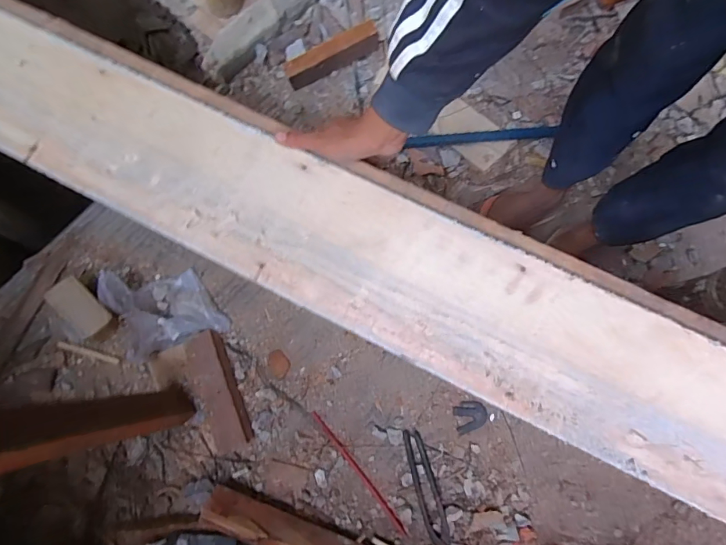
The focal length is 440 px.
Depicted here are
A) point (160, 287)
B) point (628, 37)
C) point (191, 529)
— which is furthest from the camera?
point (160, 287)

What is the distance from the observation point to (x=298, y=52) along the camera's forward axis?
0.926 m

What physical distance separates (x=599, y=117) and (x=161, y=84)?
529 millimetres

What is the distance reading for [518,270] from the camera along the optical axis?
0.447 metres

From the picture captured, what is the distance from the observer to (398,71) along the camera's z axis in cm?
38.1

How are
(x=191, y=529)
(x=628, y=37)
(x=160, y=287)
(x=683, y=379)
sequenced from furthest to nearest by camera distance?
(x=160, y=287) → (x=191, y=529) → (x=628, y=37) → (x=683, y=379)

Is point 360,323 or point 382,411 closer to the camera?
point 360,323

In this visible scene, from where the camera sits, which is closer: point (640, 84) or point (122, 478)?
point (640, 84)

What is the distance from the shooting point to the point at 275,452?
0.801 meters

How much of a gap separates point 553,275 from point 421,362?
16.0cm

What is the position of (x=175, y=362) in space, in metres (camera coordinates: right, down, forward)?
(-0.350, 0.167, 0.820)

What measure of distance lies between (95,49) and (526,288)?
0.549 metres

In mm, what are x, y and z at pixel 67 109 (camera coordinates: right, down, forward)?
(-329, -181, 490)

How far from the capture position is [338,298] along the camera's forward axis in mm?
450

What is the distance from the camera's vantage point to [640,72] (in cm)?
49.0

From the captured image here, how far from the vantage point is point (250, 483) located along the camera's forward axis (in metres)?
0.785

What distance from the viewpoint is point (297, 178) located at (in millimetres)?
474

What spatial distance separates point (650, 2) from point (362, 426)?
0.728m

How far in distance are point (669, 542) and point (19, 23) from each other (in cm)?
120.2

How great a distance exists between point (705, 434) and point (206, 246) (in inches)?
20.21

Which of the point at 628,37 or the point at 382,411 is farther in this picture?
the point at 382,411

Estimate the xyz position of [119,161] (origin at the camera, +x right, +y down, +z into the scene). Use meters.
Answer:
(-0.266, -0.121, 0.480)

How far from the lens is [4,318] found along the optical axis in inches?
32.42
